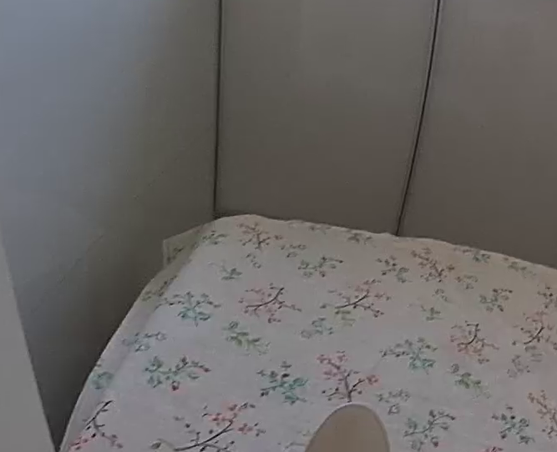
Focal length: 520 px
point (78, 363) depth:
56 cm.
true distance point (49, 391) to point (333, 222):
74 cm.
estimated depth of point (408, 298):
51 cm.
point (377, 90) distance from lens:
97 cm.
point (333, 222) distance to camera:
111 cm.
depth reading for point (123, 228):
65 cm.
